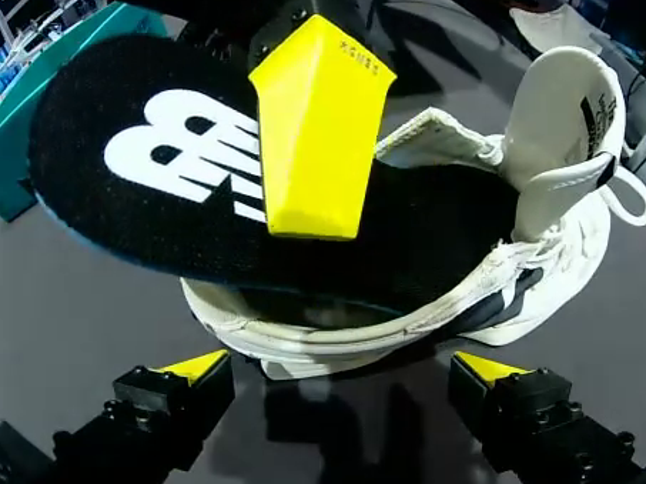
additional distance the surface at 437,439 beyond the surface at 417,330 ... 5.1 centimetres
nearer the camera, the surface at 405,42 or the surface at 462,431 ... The surface at 462,431
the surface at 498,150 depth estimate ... 12.1 centimetres
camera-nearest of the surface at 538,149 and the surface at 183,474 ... The surface at 538,149
